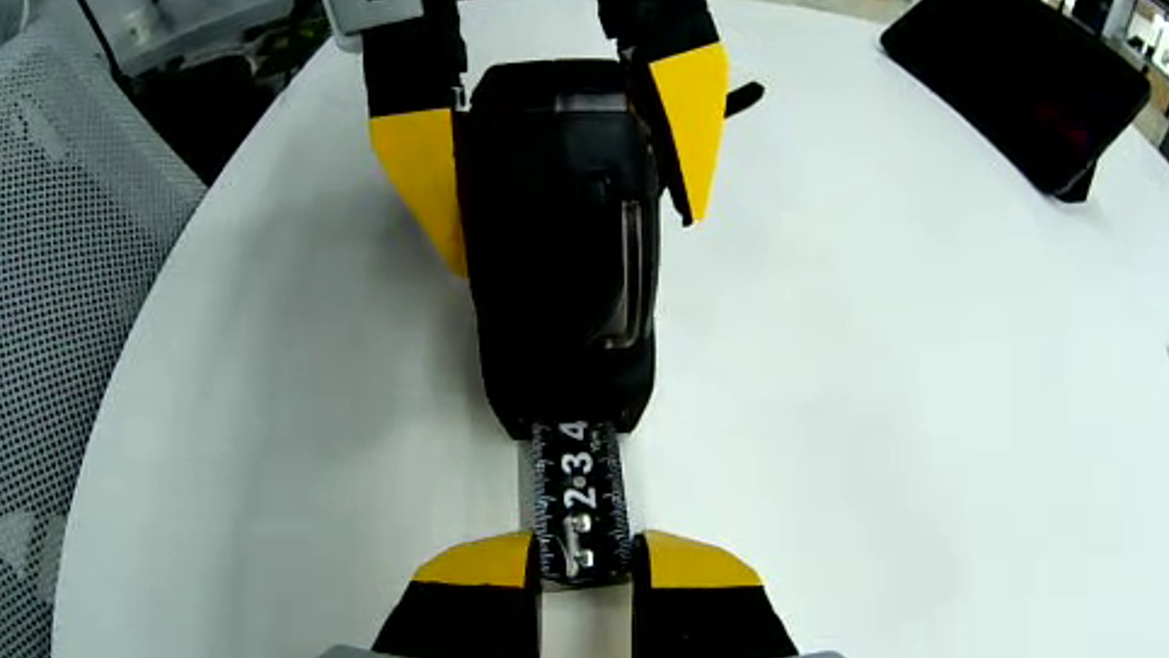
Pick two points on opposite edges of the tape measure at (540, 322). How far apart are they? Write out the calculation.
True size: about 4.4 cm
Edges: (478, 322), (652, 322)
Apparent size = 652 - 478 = 174 px
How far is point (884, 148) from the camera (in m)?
0.242
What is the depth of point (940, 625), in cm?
9.9
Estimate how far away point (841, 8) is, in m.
2.455
